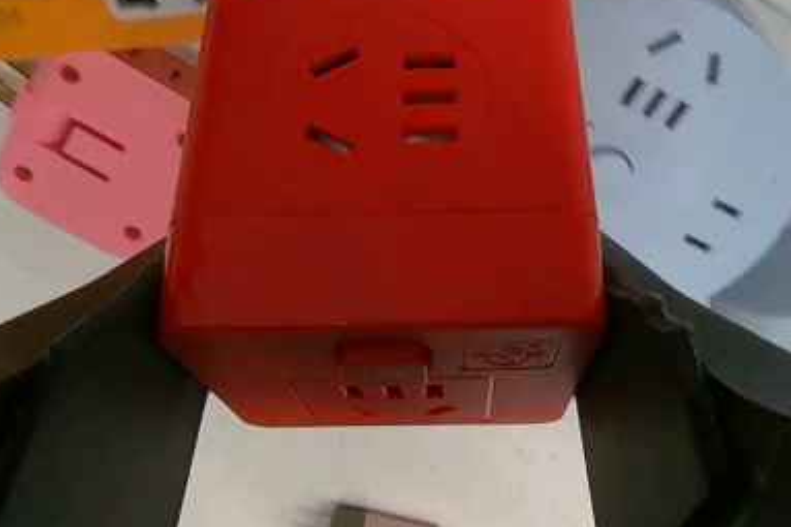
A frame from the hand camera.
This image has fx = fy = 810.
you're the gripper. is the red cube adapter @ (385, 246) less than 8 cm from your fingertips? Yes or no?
yes
